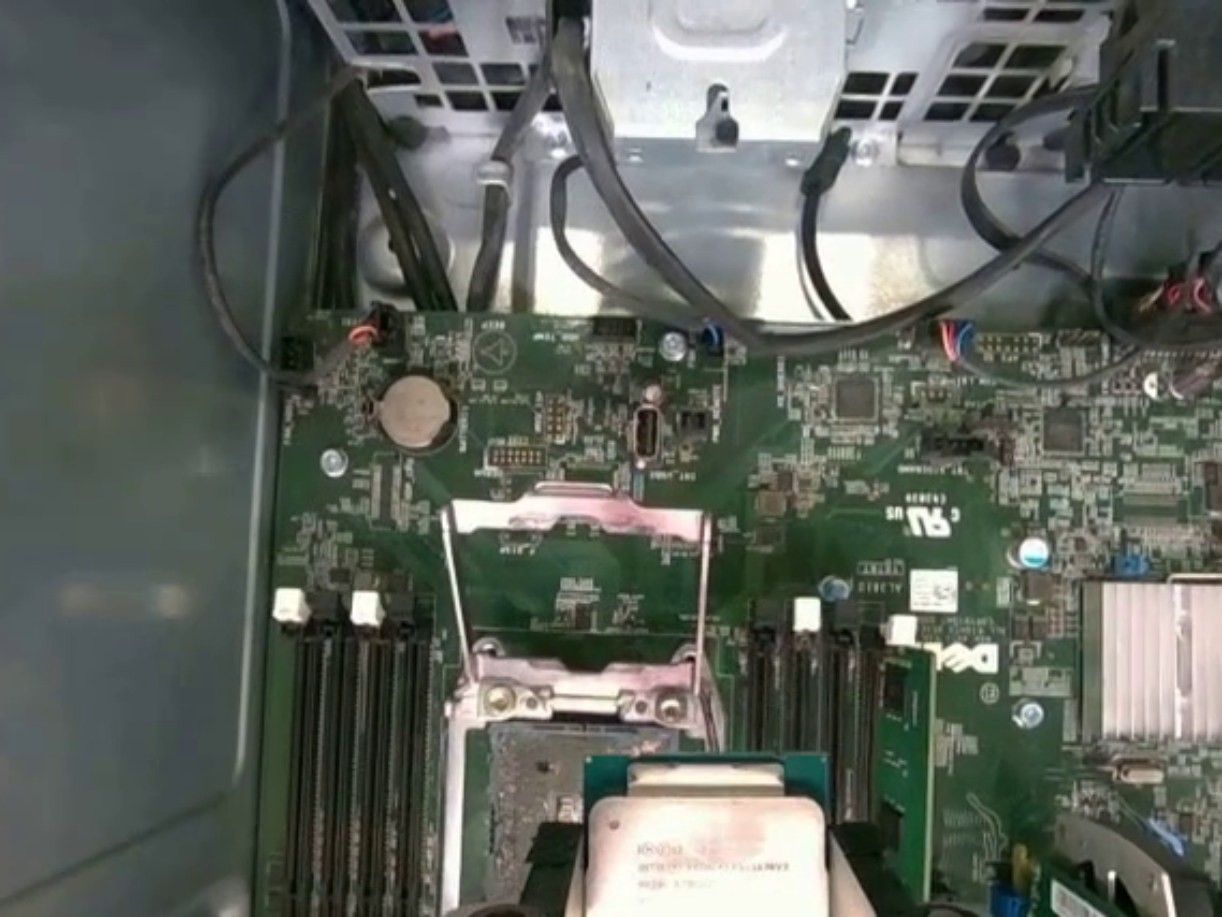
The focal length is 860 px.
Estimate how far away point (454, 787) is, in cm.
23.2
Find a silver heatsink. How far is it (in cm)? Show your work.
Position in the image: (1173, 653)
Opposite edges: (1174, 583), (1174, 739)
Size in the image = 739 - 583 = 156 px
Physical size ≈ 4.1 cm
Distance = focal length · physical size / size in the image = 860 · 4.1 / 156 = 22.6 cm
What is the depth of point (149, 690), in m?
0.189
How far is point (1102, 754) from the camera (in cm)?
23.0
